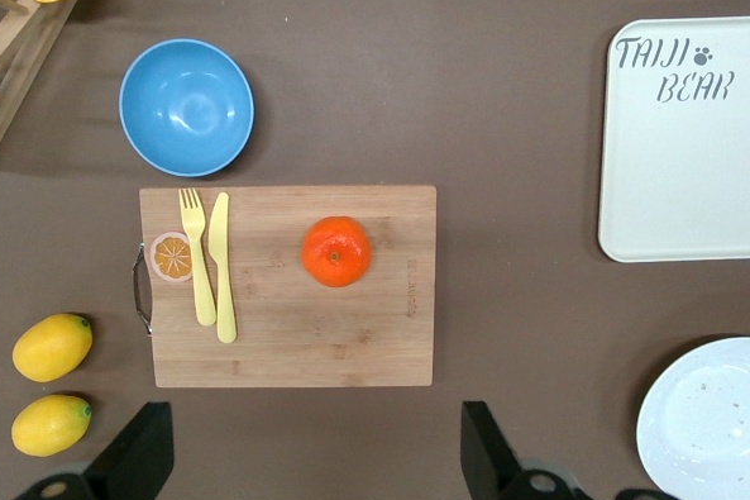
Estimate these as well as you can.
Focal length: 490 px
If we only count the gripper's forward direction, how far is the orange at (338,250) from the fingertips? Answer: approx. 0.327 m
